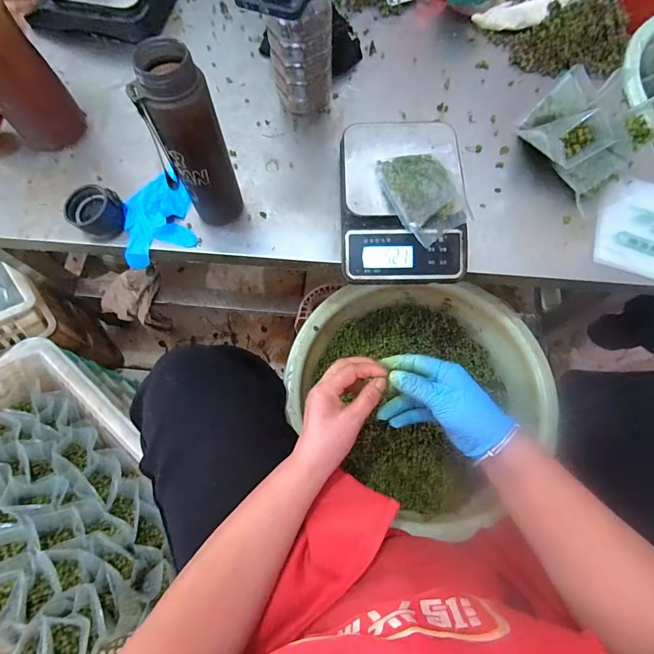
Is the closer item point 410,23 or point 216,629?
point 216,629

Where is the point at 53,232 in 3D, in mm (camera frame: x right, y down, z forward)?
(-367, -127, 505)

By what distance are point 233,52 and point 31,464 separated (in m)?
0.717

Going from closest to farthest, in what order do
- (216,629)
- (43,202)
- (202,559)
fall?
1. (216,629)
2. (202,559)
3. (43,202)

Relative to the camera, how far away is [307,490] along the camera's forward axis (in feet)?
1.146

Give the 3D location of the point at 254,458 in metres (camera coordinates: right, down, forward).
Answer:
(-0.089, 0.161, 0.462)

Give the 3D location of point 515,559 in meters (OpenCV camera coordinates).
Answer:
(0.197, 0.244, 0.395)

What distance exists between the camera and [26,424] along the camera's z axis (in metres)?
0.553

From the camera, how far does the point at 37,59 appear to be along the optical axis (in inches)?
18.97

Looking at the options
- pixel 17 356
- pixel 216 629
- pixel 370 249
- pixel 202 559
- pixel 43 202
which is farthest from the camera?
pixel 17 356

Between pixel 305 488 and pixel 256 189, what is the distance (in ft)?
1.289

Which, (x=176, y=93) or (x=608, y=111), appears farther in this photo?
(x=608, y=111)

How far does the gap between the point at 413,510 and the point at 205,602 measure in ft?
1.096

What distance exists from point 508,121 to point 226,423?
585 mm

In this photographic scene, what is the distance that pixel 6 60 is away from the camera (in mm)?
454

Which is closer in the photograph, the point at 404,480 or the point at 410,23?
the point at 404,480

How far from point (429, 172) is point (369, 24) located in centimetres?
39.7

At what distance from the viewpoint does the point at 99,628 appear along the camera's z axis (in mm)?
433

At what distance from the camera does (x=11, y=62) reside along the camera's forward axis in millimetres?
458

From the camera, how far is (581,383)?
1.854 feet

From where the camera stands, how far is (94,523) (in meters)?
0.560

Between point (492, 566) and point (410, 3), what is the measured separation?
842mm

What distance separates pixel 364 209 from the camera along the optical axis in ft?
1.493
